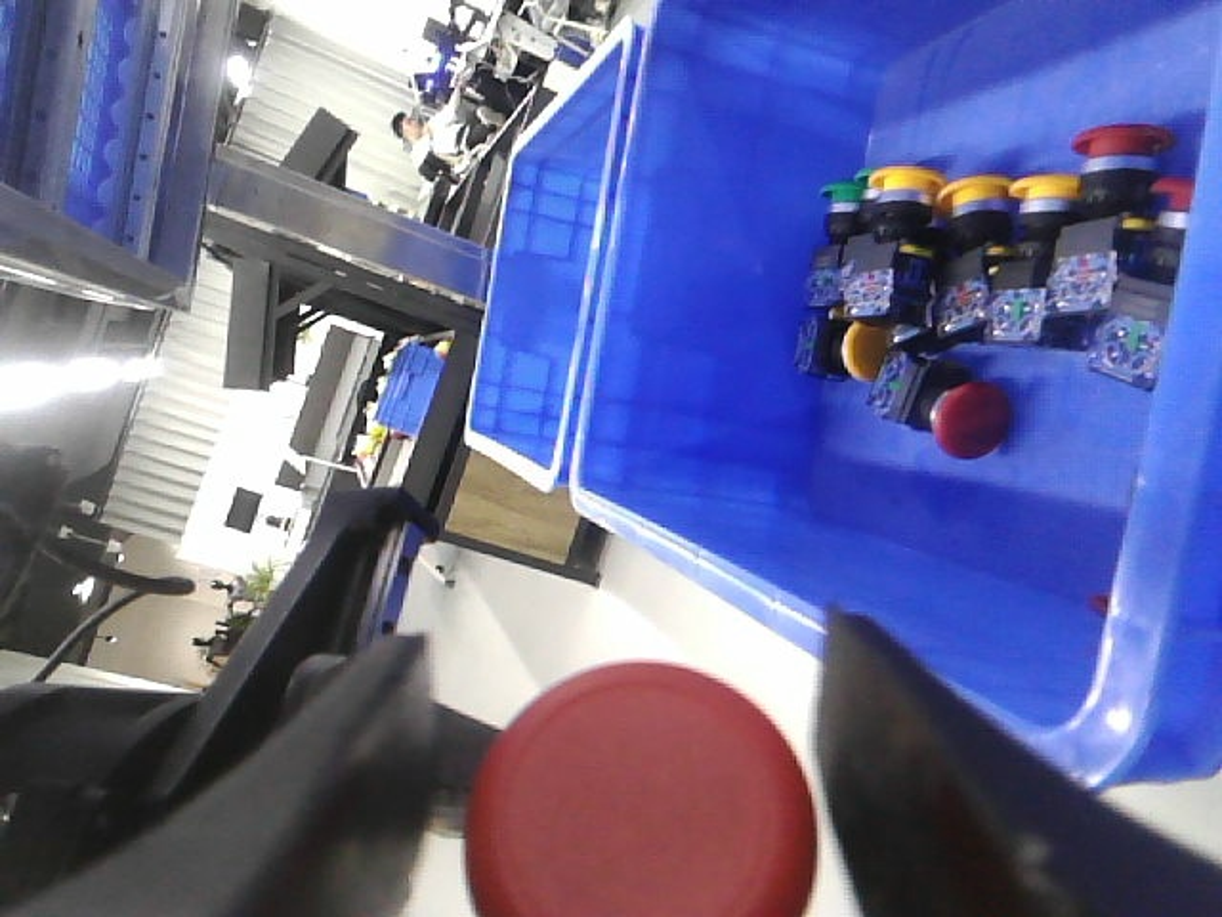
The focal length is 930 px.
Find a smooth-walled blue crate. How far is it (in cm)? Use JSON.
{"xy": [566, 161], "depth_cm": 95.4}
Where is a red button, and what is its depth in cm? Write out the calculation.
Position in the image: (974, 415)
Endpoints: (971, 383), (971, 457)
Span in the image = 457 - 383 = 74 px
True span ≈ 3.6 cm
Depth = focal length · true span / span in the image = 930 · 3.6 / 74 = 45.2 cm
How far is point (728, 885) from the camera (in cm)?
8.2
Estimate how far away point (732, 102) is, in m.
0.597
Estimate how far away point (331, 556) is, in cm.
18.6
